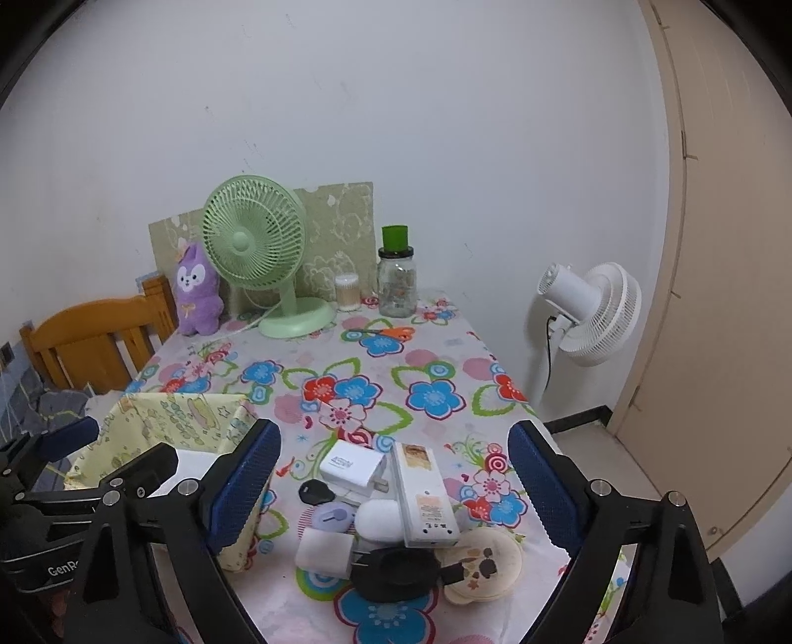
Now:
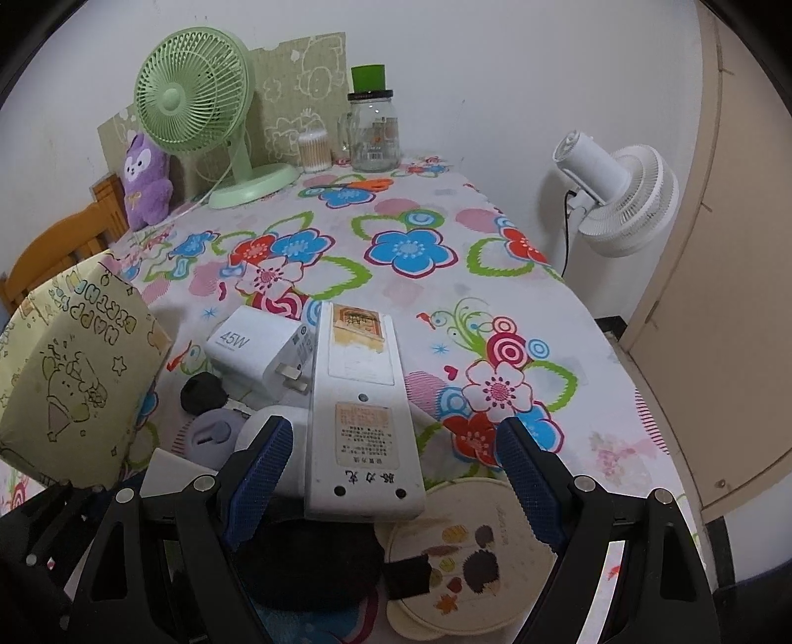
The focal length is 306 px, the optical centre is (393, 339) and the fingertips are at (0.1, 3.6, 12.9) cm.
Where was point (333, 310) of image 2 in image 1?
[403, 448]
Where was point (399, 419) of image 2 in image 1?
[444, 501]
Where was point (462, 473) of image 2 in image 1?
[475, 526]
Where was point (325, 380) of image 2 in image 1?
[408, 485]
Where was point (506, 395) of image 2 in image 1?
[496, 487]
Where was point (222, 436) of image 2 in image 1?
[341, 517]
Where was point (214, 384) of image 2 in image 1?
[323, 487]
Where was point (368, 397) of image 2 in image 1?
[429, 492]
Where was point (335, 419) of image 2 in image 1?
[417, 502]
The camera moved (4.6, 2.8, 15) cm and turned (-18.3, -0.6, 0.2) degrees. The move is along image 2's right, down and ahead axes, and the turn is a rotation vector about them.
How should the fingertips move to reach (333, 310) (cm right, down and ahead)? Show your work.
Match in image 1: (403, 448)
Lens distortion: small
Without the rotation = (403, 448) rotated by (18.3, 0.6, -0.2) degrees = (406, 346)
Shift in x = 406 - 333 = 73 px
Pixels from centre = 406 - 393 = 13 px
Depth = (focal length * move right - pixels from centre * move ahead) / shift = (306 * 4.6 - 13 * 15) / 73 = (1407.6 - 195) / 73 = 1212.6 / 73 = 16.6 cm
Right of the camera = (x - centre x) * depth / focal length = (333 - 393) * 16.6 / 306 = -3.3 cm
Down from the camera = (y - centre y) * depth / focal length = (310 - 339) * 16.6 / 306 = -1.6 cm
From the fingertips = (right, down, depth) - fingertips = (-3.3, -1.6, 16.6) - (0.1, 3.6, 12.9) = (-3.4, -5.2, 3.7) cm
If I closed now, would that point be between the fingertips? no
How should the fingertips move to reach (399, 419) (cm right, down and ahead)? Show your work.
Match in image 1: (444, 501)
Lens distortion: too large to triangulate
Estimated depth: about 12.7 cm
Right of the camera = (x - centre x) * depth / focal length = (399 - 393) * 12.7 / 306 = 0.2 cm
Down from the camera = (y - centre y) * depth / focal length = (419 - 339) * 12.7 / 306 = 3.3 cm
From the fingertips = (right, down, depth) - fingertips = (0.2, 3.3, 12.7) - (0.1, 3.6, 12.9) = (0.1, -0.3, -0.2) cm
If I closed now, would that point be between the fingertips? yes
